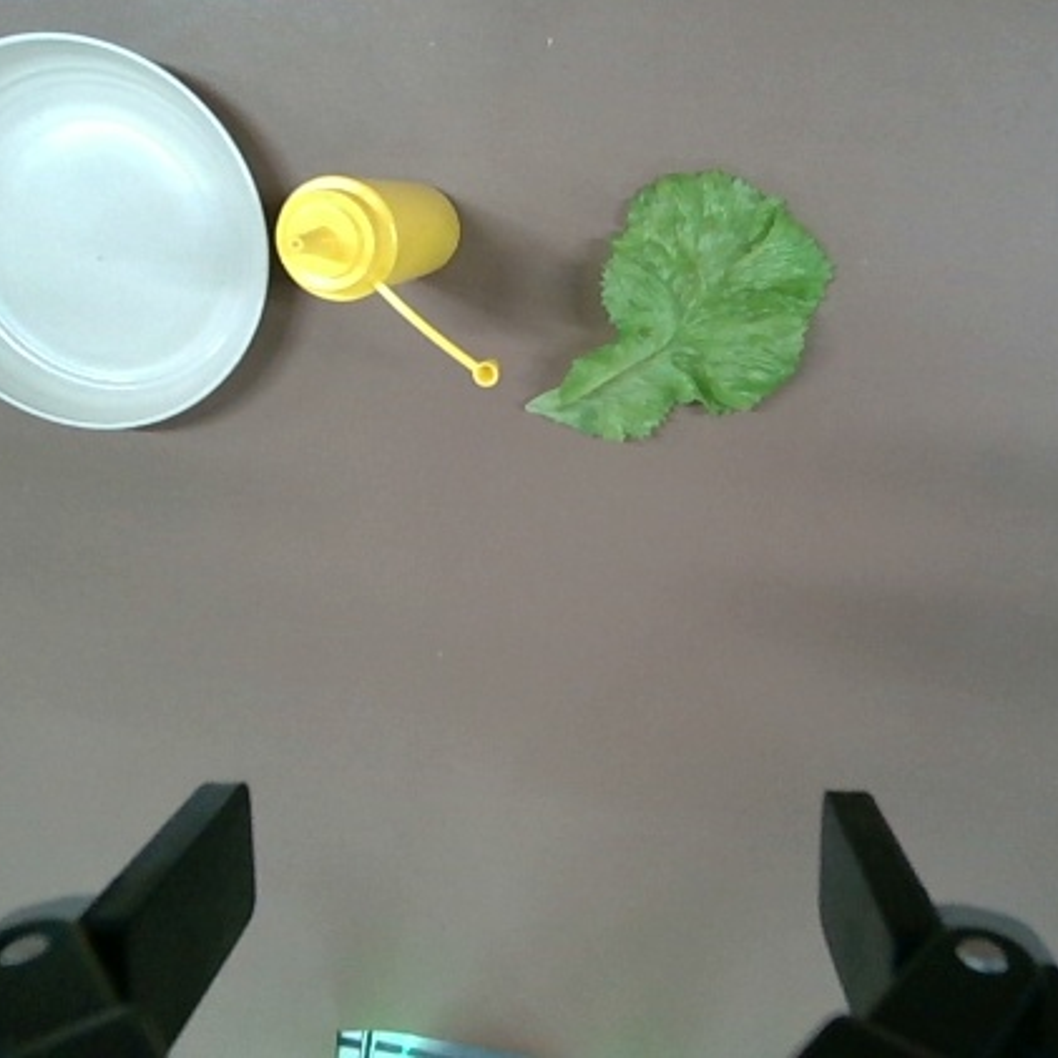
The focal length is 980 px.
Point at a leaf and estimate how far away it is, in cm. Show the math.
Location: (717, 280)
Endpoints: (635, 439), (762, 193)
Apparent size = sqrt((762 - 635)**2 + (439 - 193)**2) = 277 px
Real size ~ 14.3 cm
Depth = focal length * real size / apparent size = 980 * 14.3 / 277 = 50.6 cm
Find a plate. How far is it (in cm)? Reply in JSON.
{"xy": [76, 209], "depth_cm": 50.8}
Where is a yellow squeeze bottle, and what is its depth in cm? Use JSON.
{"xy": [355, 239], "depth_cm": 36.6}
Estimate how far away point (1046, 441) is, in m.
0.526
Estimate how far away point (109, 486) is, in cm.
55.9
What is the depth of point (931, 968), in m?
0.103
